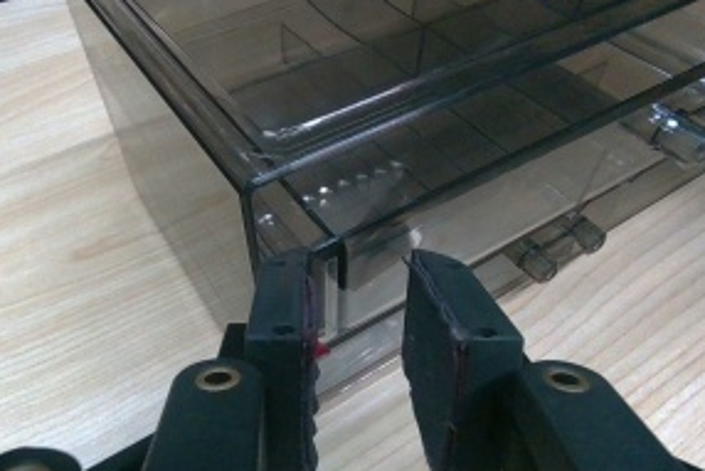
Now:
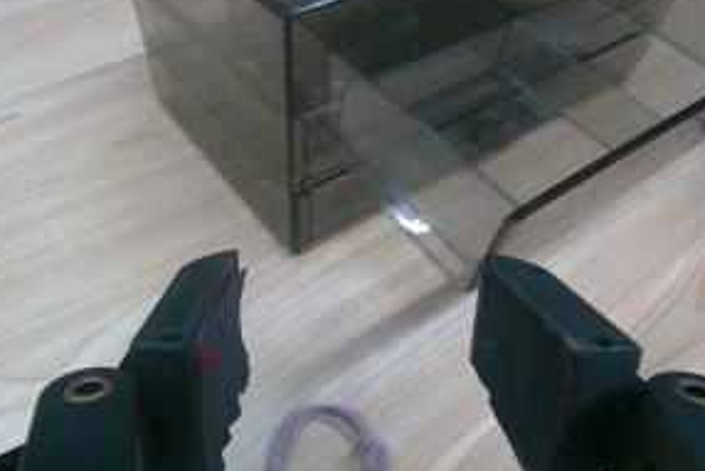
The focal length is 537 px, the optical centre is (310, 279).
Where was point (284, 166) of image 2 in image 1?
hidden
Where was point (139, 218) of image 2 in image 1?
[87, 365]
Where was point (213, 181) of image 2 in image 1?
[186, 311]
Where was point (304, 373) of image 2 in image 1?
out of view
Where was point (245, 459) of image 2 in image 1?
out of view
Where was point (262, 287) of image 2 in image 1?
out of view
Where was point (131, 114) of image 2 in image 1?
[98, 213]
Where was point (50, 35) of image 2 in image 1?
[21, 106]
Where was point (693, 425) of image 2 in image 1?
on the gripper
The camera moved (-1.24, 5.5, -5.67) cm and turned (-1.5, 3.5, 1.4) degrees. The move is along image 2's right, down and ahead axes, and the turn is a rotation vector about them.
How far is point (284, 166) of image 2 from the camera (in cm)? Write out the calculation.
Match in image 1: hidden, so can't triangulate
Depth by eye ≈ 19.5 cm
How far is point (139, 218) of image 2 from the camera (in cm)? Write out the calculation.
Match in image 1: (87, 365)
Lens distortion: small
Without the rotation = (87, 365) rotated by (1.5, -3.5, -1.4) degrees = (51, 359)
Shift in y = 359 - 218 = 141 px
Pixels from centre = 359 - 279 = 80 px
Depth = (focal length × move down - pixels from centre × move ahead) / shift = (537 × 5.5 - 80 × (-5.67)) / 141 = (2953.5 - (-453.6)) / 141 = 3407.1 / 141 = 24.2 cm
